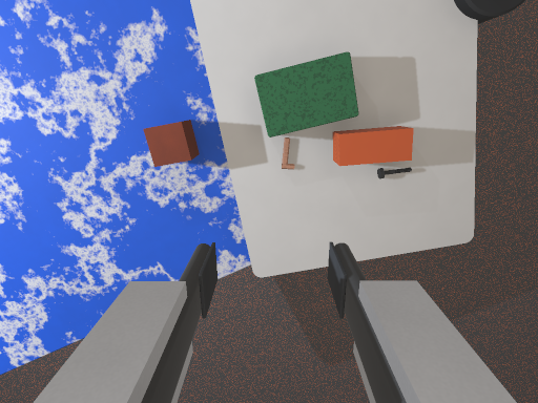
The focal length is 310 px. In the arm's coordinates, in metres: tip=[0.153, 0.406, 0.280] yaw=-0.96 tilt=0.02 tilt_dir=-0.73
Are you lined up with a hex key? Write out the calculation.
Hex key: at (286, 155)
Where the gripper would land: (268, 154)
Offset right in the image ≈ 0.024 m
Offset up in the image ≈ -0.001 m
Image right, in the arm's axes = (cos(yaw), sin(yaw)) = (cos(-0.96), sin(-0.96)) = (0.574, -0.819)
Image up, in the arm's axes = (-sin(yaw), cos(yaw)) = (0.819, 0.574)
Move = offset right × image right + offset up × image up = 0.024 × (0.574, -0.819) + (-0.001) × (0.819, 0.574) = (0.013, -0.020) m
New position = tip + move = (0.153, 0.406) + (0.013, -0.020) = (0.166, 0.386) m
Distance to move = √(0.013² + (-0.020)²) = 0.024 m
Lined up (within 0.02 m)? 0.024 ≥ 0.02, so no
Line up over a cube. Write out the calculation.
Cube: at (171, 143)
Where the gripper would land: (268, 154)
Offset right in the image ≈ -0.115 m
Offset up in the image ≈ 0.021 m
Image right, in the arm's axes = (cos(yaw), sin(yaw)) = (cos(-0.96), sin(-0.96)) = (0.574, -0.819)
Image up, in the arm's axes = (-sin(yaw), cos(yaw)) = (0.819, 0.574)
Move = offset right × image right + offset up × image up = -0.115 × (0.574, -0.819) + 0.021 × (0.819, 0.574) = (-0.049, 0.106) m
New position = tip + move = (0.153, 0.406) + (-0.049, 0.106) = (0.104, 0.512) m
Distance to move = √((-0.049)² + 0.106²) = 0.117 m
Already lined up (within 0.02 m)? 0.117 ≥ 0.02, so no
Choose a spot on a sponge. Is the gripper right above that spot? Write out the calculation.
Sponge: at (308, 94)
Where the gripper would land: (268, 154)
Offset right in the image ≈ 0.046 m
Offset up in the image ≈ 0.075 m
Image right, in the arm's axes = (cos(yaw), sin(yaw)) = (cos(-0.96), sin(-0.96)) = (0.574, -0.819)
Image up, in the arm's axes = (-sin(yaw), cos(yaw)) = (0.819, 0.574)
Move = offset right × image right + offset up × image up = 0.046 × (0.574, -0.819) + 0.075 × (0.819, 0.574) = (0.088, 0.005) m
New position = tip + move = (0.153, 0.406) + (0.088, 0.005) = (0.241, 0.411) m
Distance to move = √(0.088² + 0.005²) = 0.088 m
Lined up (within 0.02 m)? 0.088 ≥ 0.02, so no
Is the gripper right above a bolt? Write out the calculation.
Bolt: at (387, 172)
Where the gripper would land: (268, 154)
Offset right in the image ≈ 0.159 m
Offset up in the image ≈ -0.024 m
Image right, in the arm's axes = (cos(yaw), sin(yaw)) = (cos(-0.96), sin(-0.96)) = (0.574, -0.819)
Image up, in the arm's axes = (-sin(yaw), cos(yaw)) = (0.819, 0.574)
Move = offset right × image right + offset up × image up = 0.159 × (0.574, -0.819) + (-0.024) × (0.819, 0.574) = (0.072, -0.144) m
New position = tip + move = (0.153, 0.406) + (0.072, -0.144) = (0.225, 0.262) m
Distance to move = √(0.072² + (-0.144)²) = 0.161 m
Lined up (within 0.02 m)? 0.161 ≥ 0.02, so no
